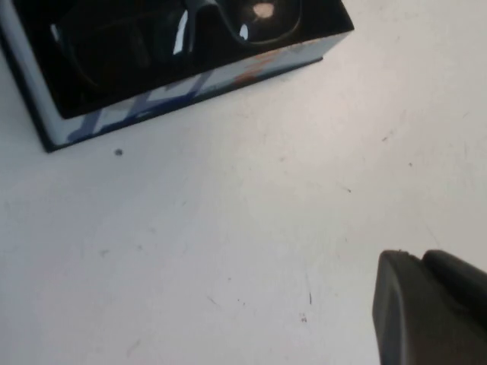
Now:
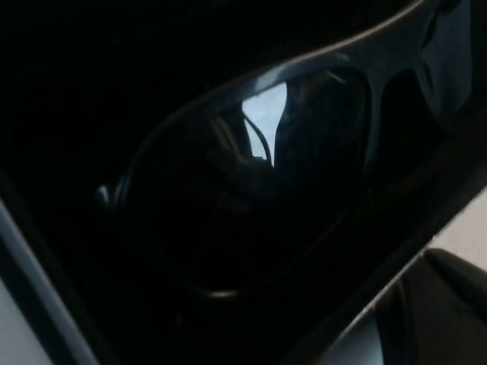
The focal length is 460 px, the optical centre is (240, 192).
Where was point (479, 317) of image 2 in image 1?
on the gripper
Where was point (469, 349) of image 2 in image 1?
on the gripper
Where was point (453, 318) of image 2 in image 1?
on the gripper
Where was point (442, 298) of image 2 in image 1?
on the gripper
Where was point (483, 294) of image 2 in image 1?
on the gripper
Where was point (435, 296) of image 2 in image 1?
on the gripper
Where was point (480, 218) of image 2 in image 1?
[286, 94]
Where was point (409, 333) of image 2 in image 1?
on the gripper
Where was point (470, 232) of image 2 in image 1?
[277, 99]
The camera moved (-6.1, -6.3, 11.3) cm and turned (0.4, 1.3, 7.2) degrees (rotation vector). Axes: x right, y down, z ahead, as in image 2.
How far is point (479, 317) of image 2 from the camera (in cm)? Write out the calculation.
In image 1: it moves with the camera, so can't triangulate
Depth by eye ≈ 7.8 cm
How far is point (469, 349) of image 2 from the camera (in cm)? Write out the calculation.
In image 1: it moves with the camera, so can't triangulate
Depth by eye ≈ 6.5 cm
